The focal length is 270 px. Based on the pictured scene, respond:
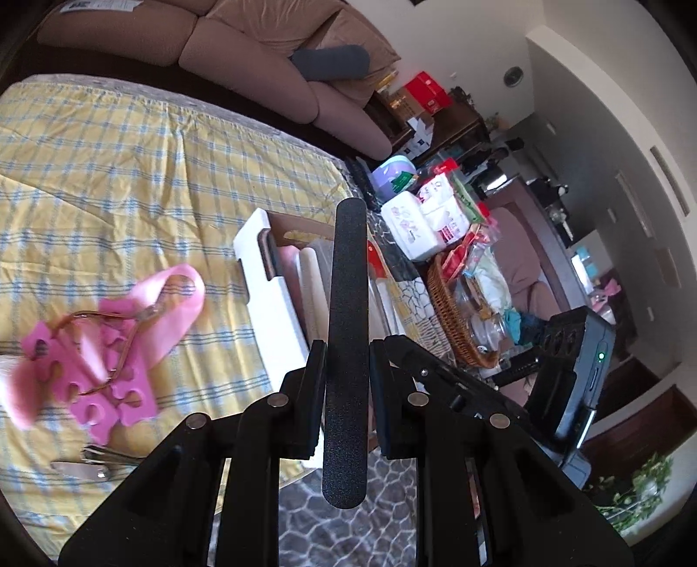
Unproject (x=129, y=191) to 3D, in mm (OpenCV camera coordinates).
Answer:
(-219, -90, 193)

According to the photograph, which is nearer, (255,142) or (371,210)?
(255,142)

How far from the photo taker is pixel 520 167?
9.645ft

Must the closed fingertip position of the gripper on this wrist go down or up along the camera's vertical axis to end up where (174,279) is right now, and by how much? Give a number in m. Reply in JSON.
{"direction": "up", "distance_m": 0.036}

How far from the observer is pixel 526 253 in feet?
5.072

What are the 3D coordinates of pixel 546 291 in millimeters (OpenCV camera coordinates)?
(1403, 69, 1501)

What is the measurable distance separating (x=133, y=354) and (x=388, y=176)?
725mm

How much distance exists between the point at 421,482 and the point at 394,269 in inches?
20.95

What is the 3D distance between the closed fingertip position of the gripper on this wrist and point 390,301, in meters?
0.229

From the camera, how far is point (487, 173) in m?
2.969

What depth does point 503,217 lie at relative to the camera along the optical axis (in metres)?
1.588

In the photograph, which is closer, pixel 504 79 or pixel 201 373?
pixel 201 373

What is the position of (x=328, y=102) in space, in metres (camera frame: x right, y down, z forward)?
(-0.082, -0.799, 1.013)

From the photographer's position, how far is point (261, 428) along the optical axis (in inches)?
2.45

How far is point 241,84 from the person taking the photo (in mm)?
676

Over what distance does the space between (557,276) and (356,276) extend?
2115 millimetres

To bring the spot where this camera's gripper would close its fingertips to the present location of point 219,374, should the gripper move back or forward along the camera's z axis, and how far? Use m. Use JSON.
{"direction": "forward", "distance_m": 0.067}

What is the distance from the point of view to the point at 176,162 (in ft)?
0.839

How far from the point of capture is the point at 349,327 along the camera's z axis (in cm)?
12.2

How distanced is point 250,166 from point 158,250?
0.717 ft

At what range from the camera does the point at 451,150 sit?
2.317 m

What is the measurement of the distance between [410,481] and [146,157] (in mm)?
529

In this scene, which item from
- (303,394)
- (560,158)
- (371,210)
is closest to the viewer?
(303,394)

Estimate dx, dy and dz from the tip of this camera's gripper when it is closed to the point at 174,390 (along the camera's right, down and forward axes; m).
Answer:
(-0.130, 0.048, 0.030)

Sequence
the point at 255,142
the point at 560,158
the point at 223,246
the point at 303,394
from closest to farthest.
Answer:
the point at 303,394, the point at 223,246, the point at 255,142, the point at 560,158

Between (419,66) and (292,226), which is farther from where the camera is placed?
(419,66)

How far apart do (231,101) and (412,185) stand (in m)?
0.682
